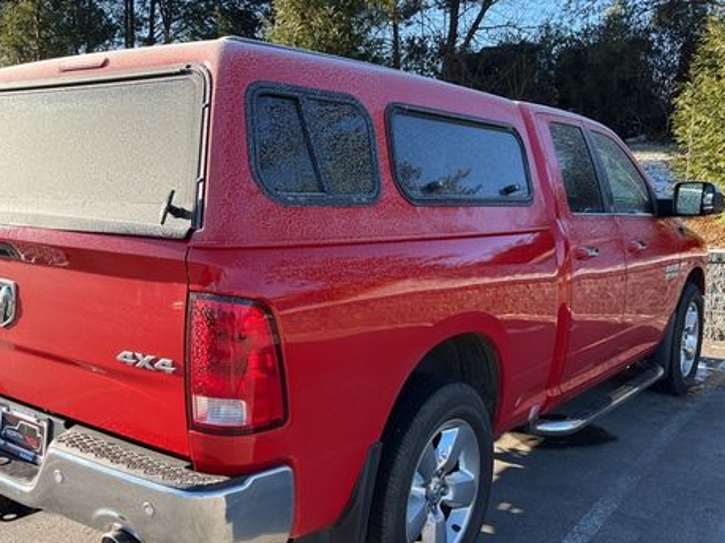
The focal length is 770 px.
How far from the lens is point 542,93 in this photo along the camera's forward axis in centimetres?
1656

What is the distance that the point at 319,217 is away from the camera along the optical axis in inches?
97.5

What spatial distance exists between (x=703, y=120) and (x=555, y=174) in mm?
6981

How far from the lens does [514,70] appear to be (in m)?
16.8

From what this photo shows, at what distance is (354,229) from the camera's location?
260 centimetres

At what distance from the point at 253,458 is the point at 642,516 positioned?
2568mm

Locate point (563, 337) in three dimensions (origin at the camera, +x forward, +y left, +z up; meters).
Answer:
(4.03, -1.02, -0.34)

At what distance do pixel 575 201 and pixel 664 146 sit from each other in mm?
11480

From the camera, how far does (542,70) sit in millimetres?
17198

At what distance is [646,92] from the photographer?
51.6 ft

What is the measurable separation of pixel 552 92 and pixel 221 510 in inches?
614

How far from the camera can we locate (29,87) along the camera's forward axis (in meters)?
3.03

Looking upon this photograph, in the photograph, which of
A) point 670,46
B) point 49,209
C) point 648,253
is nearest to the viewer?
point 49,209

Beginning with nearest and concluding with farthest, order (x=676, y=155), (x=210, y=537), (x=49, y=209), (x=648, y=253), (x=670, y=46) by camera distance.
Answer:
(x=210, y=537) → (x=49, y=209) → (x=648, y=253) → (x=676, y=155) → (x=670, y=46)

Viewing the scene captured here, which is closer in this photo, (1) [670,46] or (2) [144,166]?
(2) [144,166]

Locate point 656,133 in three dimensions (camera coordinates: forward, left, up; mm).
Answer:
(15491, -5654, 2661)

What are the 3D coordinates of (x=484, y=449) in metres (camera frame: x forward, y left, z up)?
(3.29, -0.51, -0.75)

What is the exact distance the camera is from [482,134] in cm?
365

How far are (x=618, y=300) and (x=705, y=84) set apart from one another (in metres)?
6.66

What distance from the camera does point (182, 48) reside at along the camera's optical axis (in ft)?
8.26

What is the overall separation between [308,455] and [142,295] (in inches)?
28.1

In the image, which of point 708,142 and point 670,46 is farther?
point 670,46

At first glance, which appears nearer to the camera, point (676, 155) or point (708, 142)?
point (708, 142)
